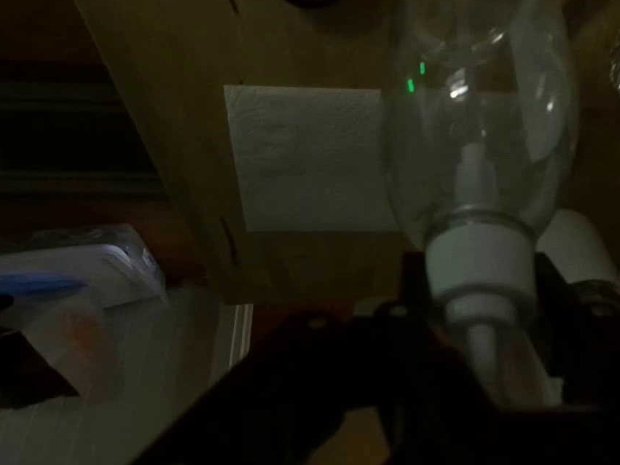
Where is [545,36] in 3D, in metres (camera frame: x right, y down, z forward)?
(0.073, -0.061, 0.159)

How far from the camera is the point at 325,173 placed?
496 mm

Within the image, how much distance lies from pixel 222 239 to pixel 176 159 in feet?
0.37

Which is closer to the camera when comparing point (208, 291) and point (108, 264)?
point (108, 264)

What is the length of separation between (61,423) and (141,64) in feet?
5.79

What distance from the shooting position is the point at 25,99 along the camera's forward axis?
1.50 meters

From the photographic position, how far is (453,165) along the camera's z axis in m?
0.16

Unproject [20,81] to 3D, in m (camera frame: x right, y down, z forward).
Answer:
(-0.729, -0.385, 1.457)

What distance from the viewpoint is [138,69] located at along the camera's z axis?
421 millimetres

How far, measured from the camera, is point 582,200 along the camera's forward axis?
52.7 centimetres

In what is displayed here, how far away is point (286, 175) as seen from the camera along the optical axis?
1.636 ft

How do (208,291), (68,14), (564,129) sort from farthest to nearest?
(208,291), (68,14), (564,129)

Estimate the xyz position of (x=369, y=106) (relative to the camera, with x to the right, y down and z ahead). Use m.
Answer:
(0.049, -0.104, 0.437)

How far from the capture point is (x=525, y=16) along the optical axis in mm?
158

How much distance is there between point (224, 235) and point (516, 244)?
450mm

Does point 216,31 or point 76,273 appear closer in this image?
point 216,31

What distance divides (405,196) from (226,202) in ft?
1.24

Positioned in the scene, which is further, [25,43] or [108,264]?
[108,264]

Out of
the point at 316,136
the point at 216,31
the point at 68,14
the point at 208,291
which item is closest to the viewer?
the point at 216,31

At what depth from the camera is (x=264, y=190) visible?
1.690ft

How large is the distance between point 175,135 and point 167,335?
67.68 inches

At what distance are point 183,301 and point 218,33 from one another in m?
1.85

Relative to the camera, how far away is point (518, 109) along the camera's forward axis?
154 millimetres
